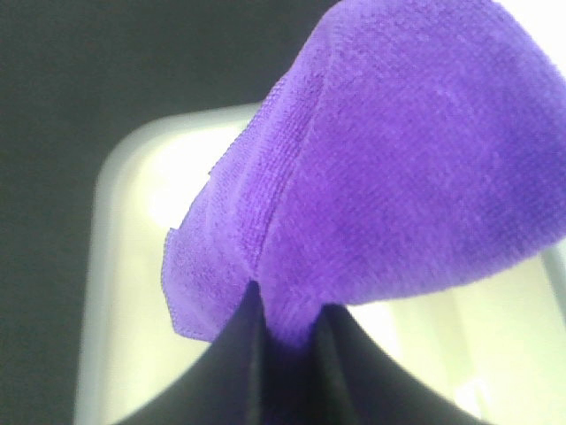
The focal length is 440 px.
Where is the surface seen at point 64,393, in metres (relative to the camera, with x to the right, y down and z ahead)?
(-0.204, 0.183, 0.416)

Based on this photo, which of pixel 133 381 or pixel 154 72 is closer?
pixel 133 381

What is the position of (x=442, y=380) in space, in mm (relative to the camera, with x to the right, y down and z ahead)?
(145, 167, 407)

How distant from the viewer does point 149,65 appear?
50.7 centimetres

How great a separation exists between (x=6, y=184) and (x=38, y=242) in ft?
0.246

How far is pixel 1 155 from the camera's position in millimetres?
485

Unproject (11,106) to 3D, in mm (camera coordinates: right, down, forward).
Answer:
(-304, -101, 499)

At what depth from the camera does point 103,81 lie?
19.82 inches

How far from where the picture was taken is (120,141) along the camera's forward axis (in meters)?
0.491

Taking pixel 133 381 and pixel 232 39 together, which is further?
pixel 232 39

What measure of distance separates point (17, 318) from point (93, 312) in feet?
0.238

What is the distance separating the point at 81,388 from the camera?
0.419m

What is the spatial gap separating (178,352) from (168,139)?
0.225m

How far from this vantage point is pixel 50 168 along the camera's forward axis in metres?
0.483

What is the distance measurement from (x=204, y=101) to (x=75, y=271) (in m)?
0.224

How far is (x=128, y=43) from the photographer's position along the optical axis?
0.512 m

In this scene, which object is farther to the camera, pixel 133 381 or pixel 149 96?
pixel 149 96

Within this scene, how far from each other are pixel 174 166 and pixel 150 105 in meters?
0.077

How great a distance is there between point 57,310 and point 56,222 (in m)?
0.090

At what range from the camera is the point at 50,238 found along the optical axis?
0.463m

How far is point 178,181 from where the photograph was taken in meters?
0.478
